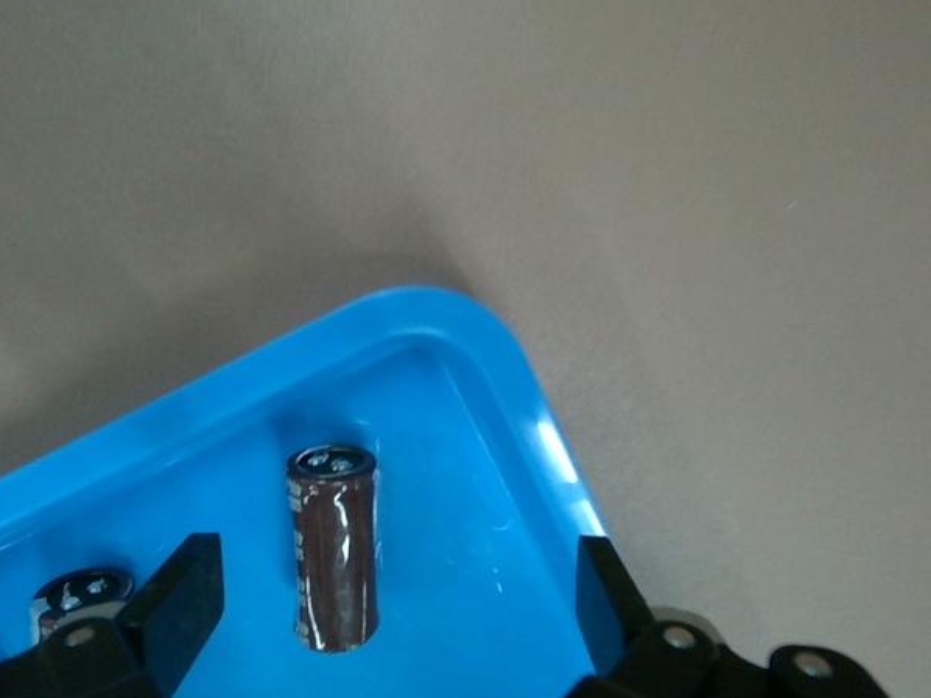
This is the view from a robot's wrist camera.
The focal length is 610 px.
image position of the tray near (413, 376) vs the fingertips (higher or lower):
higher
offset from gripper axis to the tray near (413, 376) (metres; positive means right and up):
[0.002, 0.046]
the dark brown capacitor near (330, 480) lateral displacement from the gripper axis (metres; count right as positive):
-0.022
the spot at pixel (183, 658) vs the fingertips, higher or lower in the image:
lower
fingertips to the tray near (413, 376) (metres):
0.065
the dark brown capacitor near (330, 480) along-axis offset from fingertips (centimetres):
1.8
